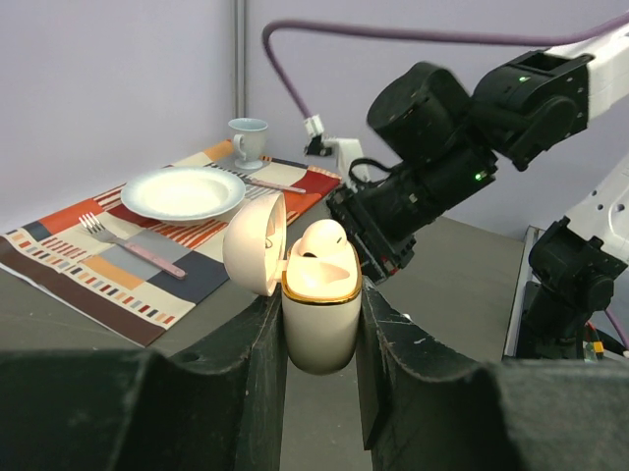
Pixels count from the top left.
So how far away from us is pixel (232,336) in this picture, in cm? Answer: 8.9 centimeters.
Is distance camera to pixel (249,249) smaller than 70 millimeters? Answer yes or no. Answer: No
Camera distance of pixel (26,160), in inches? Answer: The camera is 23.5 inches from pixel (26,160).
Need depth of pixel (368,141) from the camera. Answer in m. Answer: The depth is 0.845 meters.
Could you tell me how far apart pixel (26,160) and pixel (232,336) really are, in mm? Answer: approx 686 millimeters
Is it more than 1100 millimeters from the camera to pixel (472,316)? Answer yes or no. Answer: No
